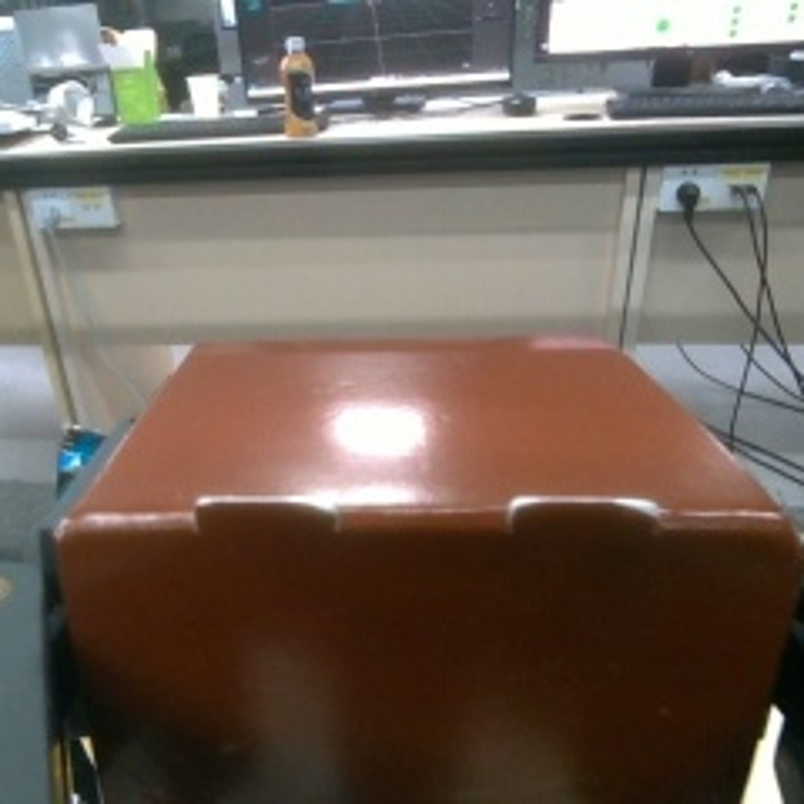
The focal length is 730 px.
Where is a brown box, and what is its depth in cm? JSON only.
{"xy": [433, 554], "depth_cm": 6.7}
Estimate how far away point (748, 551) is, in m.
0.07
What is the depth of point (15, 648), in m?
0.07
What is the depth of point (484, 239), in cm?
134.6
